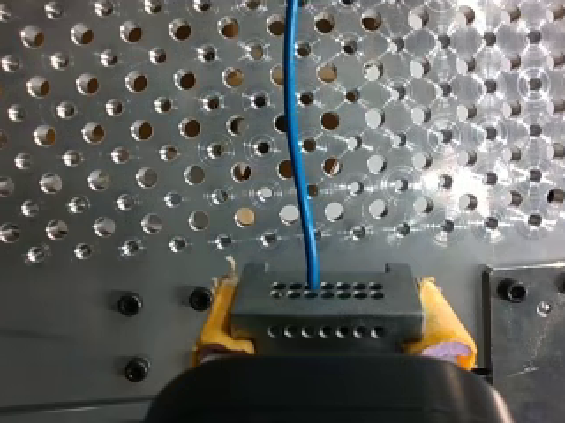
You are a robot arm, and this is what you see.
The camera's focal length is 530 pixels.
viewer distance to the surface at (156, 275): 238 millimetres
the dark connector located at (325, 305) distance from lens: 117 millimetres
estimated depth of the surface at (555, 168): 233 millimetres
